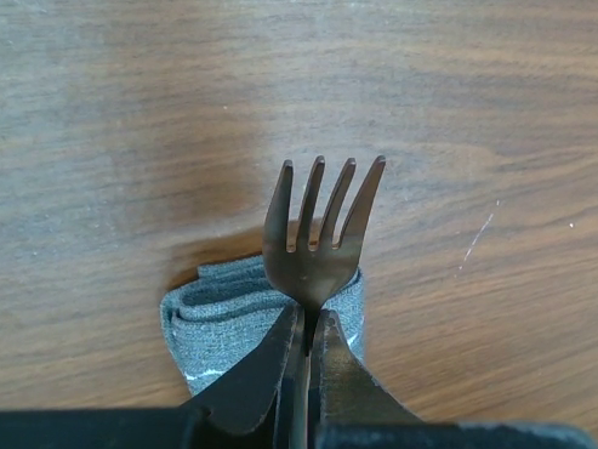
What's the camera's distance to the spot at pixel (582,6)? [centimeters] Roughly is fine. Don't use digits. Twenty centimetres.
Checking: how far is the spot at pixel (60,390) from my camera right now? [centimeters] Roughly is fine. Don't use digits. Twenty-one centimetres.
So how far away from us is the spot at pixel (524,6) in this picture? [centimeters] Roughly is fine. Don't use digits. Nineteen centimetres.
Straight-line distance, the spot at pixel (198,209) to the spot at pixel (524,6)? [centimeters] Roughly is fine. Don't use digits. Sixteen centimetres.
Let me know the depth of the spot at pixel (198,209). [centimeters] Roughly is fine. Don't use digits. Twenty centimetres.
